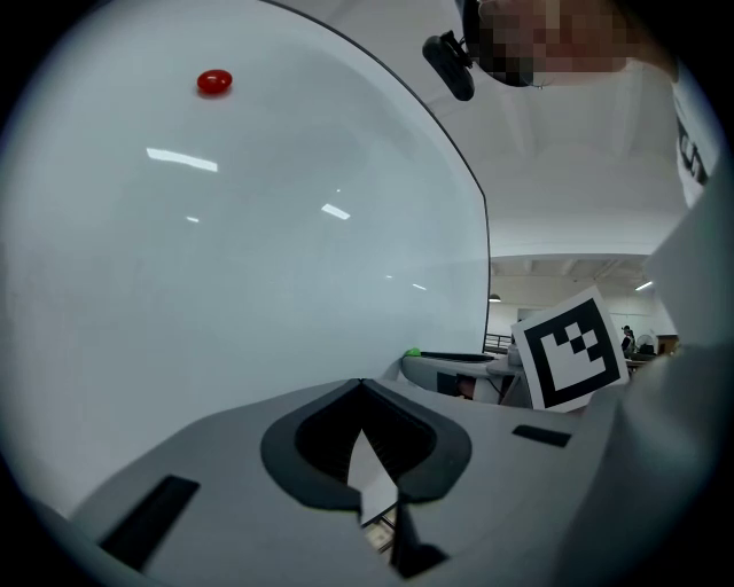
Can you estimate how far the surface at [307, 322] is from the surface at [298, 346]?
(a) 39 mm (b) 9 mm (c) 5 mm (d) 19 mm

(d)

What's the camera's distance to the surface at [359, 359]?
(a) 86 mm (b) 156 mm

(b)

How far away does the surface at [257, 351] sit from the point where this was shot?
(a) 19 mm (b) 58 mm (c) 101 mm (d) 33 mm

(c)

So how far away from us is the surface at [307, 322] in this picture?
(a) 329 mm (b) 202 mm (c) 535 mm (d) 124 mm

(d)

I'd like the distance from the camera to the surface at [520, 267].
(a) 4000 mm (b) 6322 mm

(a)

